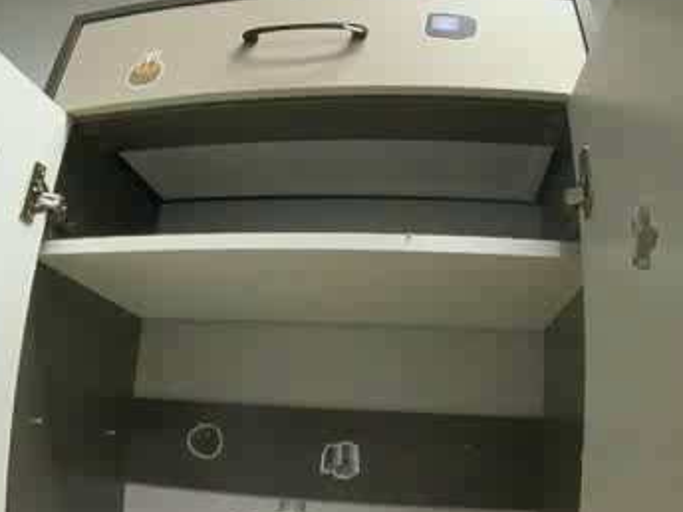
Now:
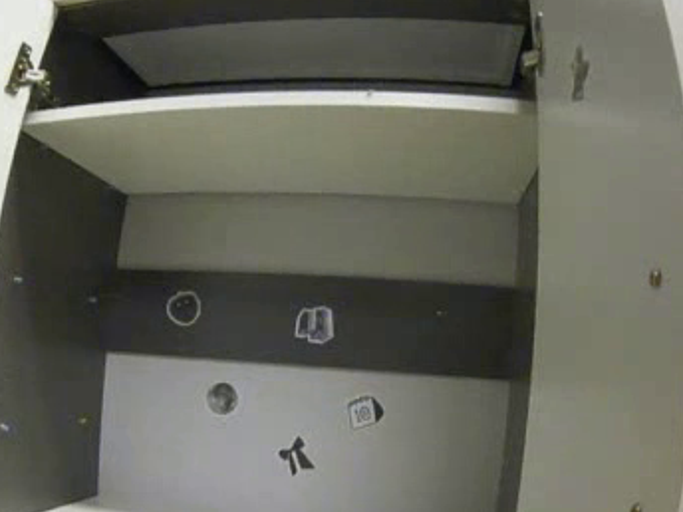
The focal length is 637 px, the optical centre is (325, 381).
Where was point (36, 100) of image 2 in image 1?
[52, 226]
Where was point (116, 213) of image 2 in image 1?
[131, 339]
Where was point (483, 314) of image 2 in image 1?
[512, 446]
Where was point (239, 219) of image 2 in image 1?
[261, 346]
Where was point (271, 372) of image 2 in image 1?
[295, 505]
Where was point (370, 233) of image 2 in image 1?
[396, 362]
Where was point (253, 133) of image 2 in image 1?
[282, 270]
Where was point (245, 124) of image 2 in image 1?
[275, 261]
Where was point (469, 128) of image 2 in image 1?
[508, 268]
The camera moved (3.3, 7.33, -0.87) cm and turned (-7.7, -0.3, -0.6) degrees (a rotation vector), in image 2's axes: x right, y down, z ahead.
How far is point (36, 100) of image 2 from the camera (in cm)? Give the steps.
Same point in image 1: (52, 226)
Lens distortion: too large to triangulate
Depth by eye ≈ 51.8 cm
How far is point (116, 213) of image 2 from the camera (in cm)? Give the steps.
Same point in image 1: (131, 339)
Lens distortion: too large to triangulate
Depth by eye ≈ 73.0 cm
